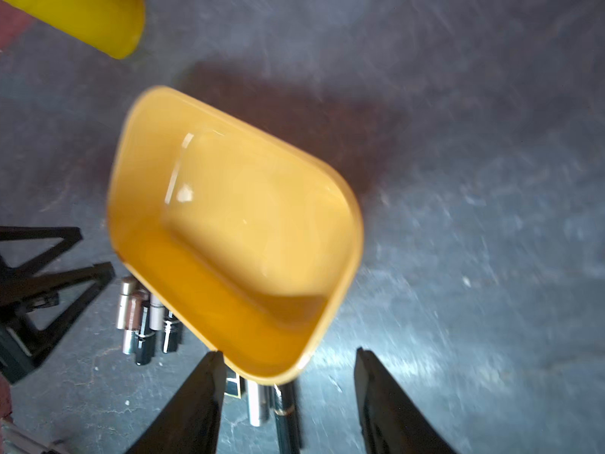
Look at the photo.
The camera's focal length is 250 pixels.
- Tell me the distance between the camera and the point at (139,394).
- 34.8cm
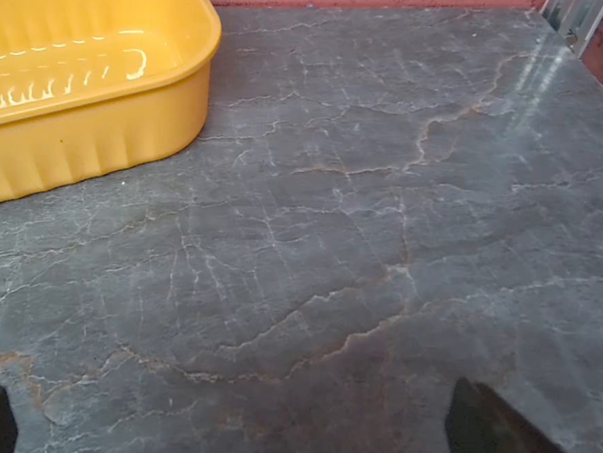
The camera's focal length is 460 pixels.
- Tell me the distance between the camera and the point at (113,31).
- 32.3cm
